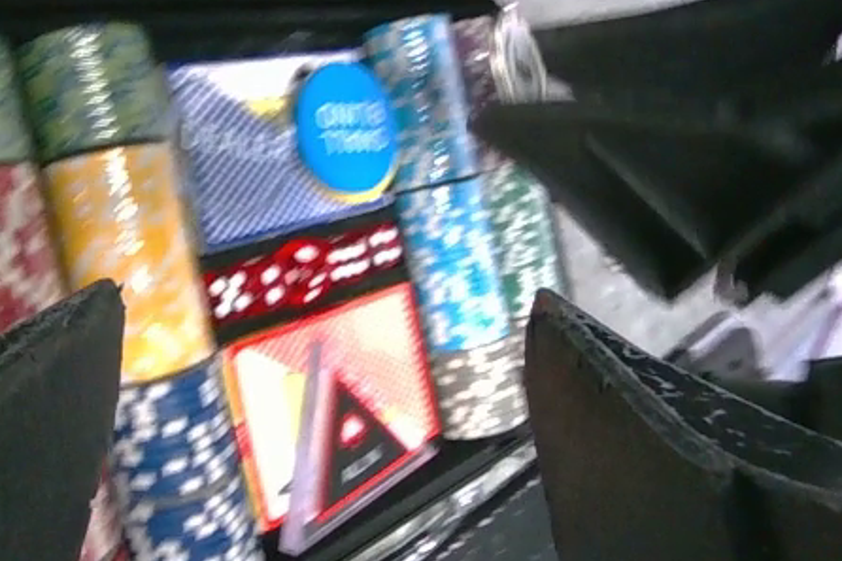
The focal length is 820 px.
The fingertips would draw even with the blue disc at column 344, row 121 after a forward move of 13.5 centimeters.
